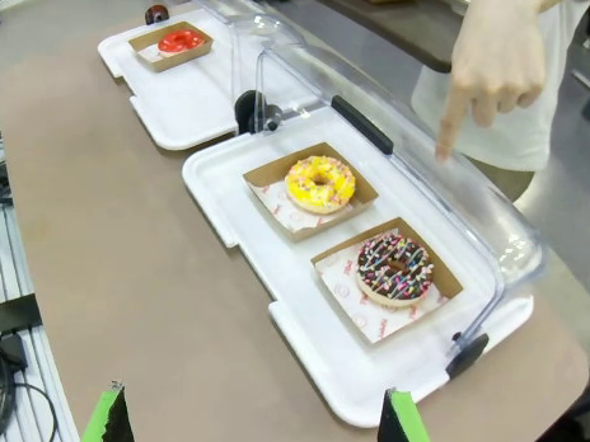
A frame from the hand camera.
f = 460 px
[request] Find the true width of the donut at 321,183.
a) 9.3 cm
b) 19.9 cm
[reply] a
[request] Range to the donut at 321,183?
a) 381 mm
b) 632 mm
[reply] b
